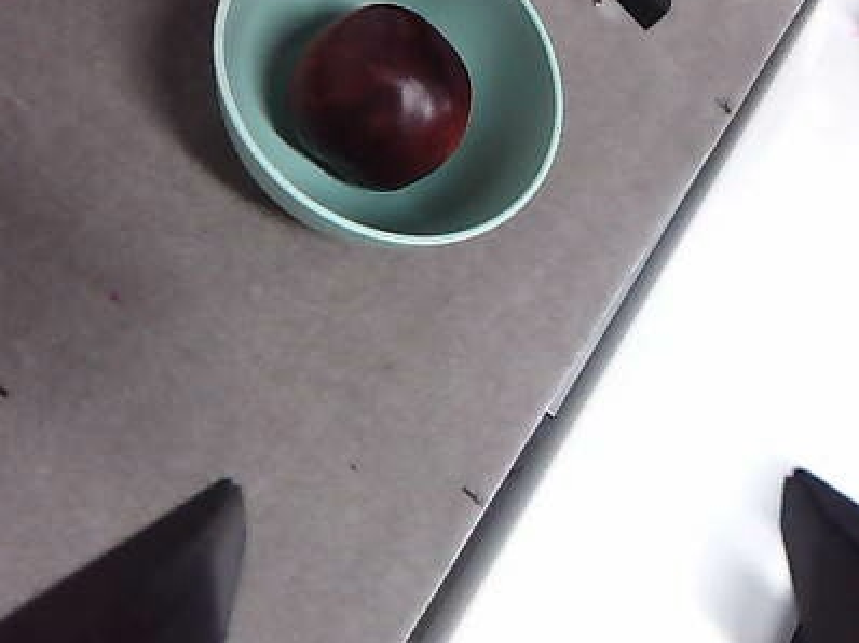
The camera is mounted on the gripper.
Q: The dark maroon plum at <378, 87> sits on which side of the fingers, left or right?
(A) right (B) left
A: B
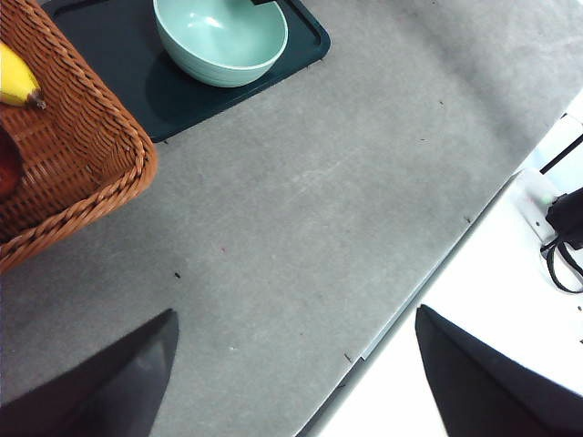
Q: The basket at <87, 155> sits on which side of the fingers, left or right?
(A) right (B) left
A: B
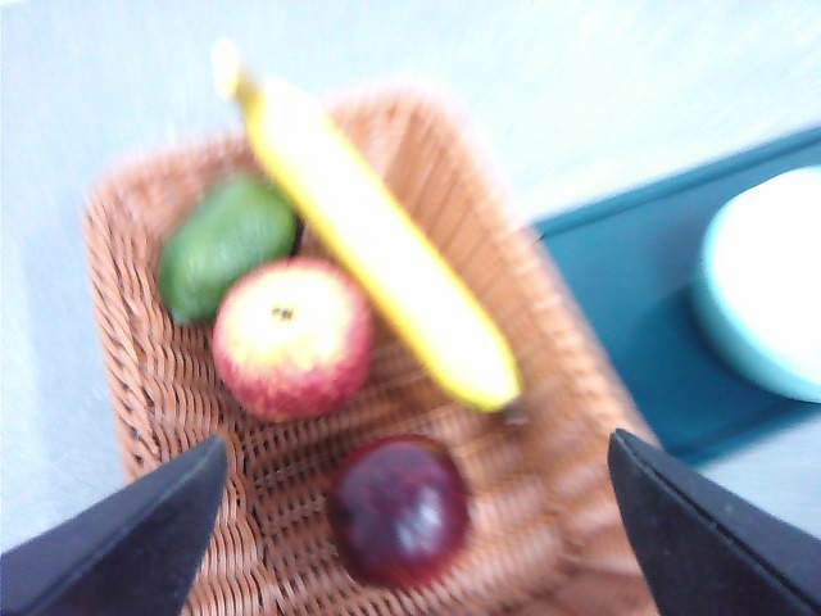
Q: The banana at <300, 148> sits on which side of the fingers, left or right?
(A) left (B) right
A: A
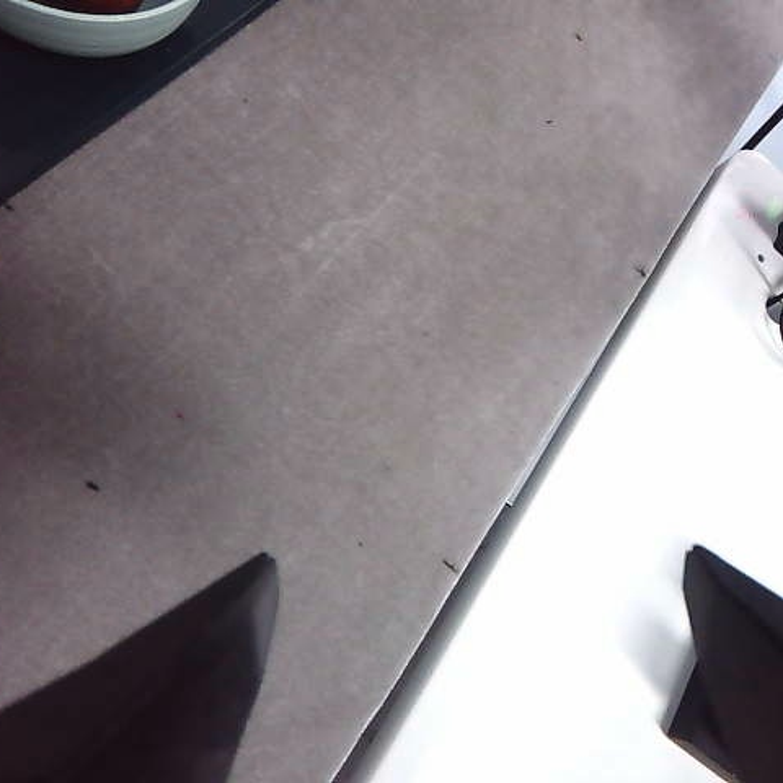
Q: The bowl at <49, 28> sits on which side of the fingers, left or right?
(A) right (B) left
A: B
